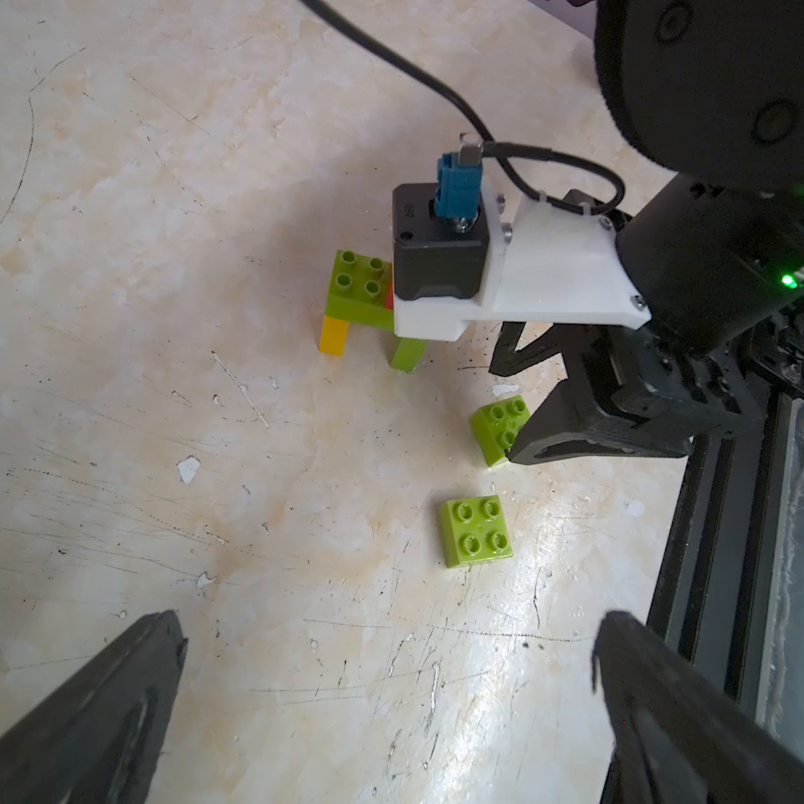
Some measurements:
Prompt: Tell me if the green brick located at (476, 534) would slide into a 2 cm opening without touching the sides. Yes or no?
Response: no

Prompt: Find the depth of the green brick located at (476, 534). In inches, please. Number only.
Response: 9.5

